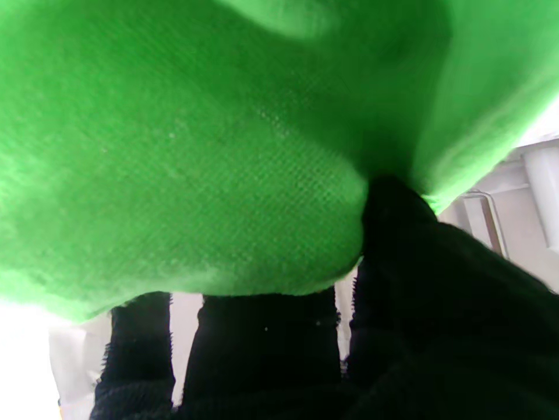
What distance is the surface at (450, 206) from the camera at (centimetres)? Roughly is fine.
=> 49 centimeters
How far into the scene is the surface at (77, 339), counting from the camera (centimetres)? Roughly is fine.
=> 46 centimeters
Range to the surface at (506, 220) (centimetres)? Roughly is fine.
=> 46 centimeters
From this vantage point, how far off is the surface at (509, 188) (centimetres)? Roughly is fine.
=> 47 centimeters
